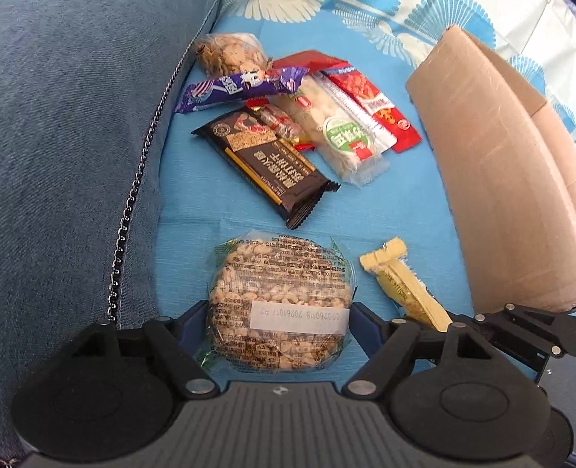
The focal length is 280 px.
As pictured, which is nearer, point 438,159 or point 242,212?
point 242,212

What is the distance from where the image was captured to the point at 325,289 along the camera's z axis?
0.456 ft

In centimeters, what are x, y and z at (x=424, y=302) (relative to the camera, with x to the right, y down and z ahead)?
(8.8, 4.4, 15.8)

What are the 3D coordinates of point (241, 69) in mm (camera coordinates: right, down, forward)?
(-43, -154, 223)

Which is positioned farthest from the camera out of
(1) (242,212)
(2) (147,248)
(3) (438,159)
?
(3) (438,159)

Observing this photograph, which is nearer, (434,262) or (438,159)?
(434,262)

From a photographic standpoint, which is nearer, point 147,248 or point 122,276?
point 122,276

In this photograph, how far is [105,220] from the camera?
0.103m

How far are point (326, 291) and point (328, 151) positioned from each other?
0.125 metres

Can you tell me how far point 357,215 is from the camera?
0.216 meters

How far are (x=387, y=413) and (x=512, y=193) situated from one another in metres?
0.224

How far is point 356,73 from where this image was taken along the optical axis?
0.959 ft

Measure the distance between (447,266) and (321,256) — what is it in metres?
0.149

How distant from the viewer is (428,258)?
22.0cm

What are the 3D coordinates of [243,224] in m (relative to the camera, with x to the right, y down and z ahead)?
(-0.030, -0.006, 0.188)

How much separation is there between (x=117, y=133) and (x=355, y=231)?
0.174m

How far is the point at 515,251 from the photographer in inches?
6.79

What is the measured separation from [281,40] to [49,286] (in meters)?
0.369

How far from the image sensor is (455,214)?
0.247 metres

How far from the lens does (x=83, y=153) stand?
0.081 m

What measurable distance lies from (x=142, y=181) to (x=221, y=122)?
0.291ft

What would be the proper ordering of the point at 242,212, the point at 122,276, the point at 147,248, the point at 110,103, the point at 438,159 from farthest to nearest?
the point at 438,159
the point at 242,212
the point at 147,248
the point at 122,276
the point at 110,103

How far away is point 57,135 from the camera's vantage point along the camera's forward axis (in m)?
0.063
